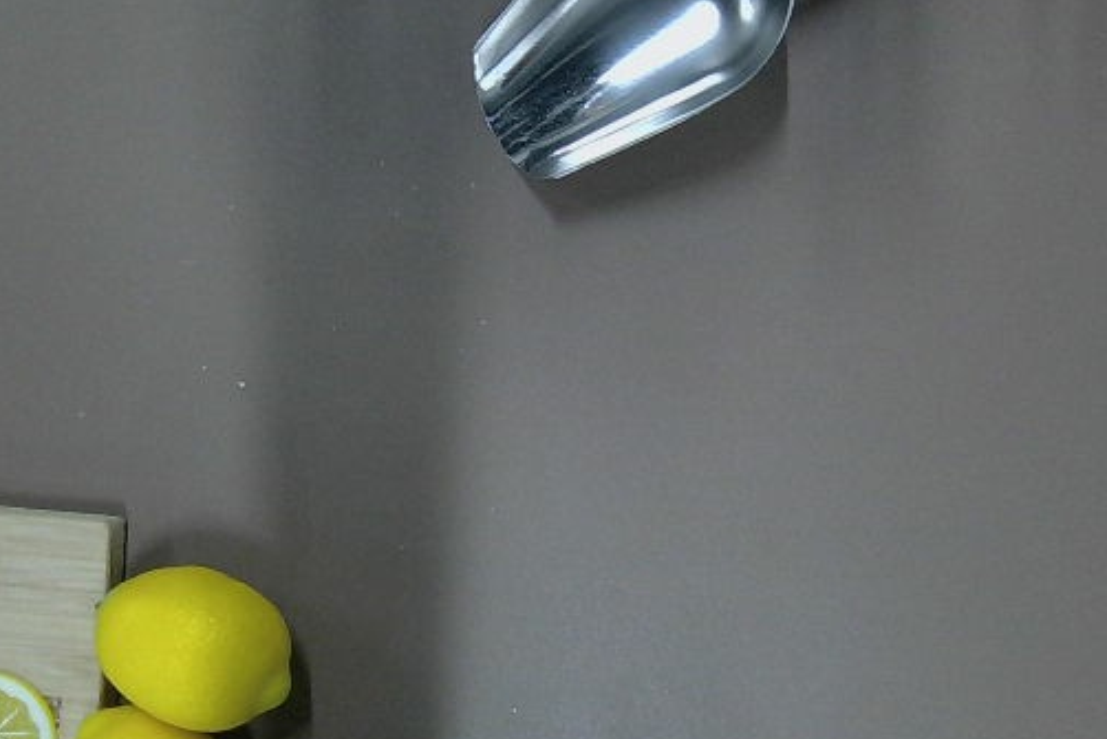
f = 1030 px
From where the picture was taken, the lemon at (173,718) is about 0.438 m away.
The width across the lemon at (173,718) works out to 0.081 m.
